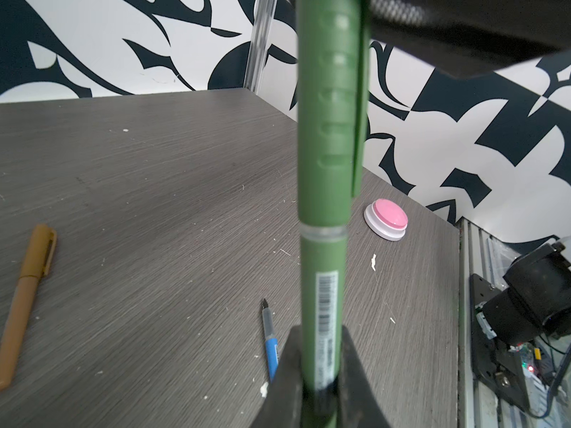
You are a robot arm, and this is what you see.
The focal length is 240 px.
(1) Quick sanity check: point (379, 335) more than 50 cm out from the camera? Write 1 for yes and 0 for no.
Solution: 0
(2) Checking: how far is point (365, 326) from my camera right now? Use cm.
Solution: ~30.0 cm
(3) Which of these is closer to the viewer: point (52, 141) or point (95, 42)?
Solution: point (52, 141)
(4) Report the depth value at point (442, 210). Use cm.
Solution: ~59.9 cm
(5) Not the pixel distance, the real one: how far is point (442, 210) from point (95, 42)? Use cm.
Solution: ~82.0 cm
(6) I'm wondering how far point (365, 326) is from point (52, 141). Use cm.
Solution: ~48.4 cm
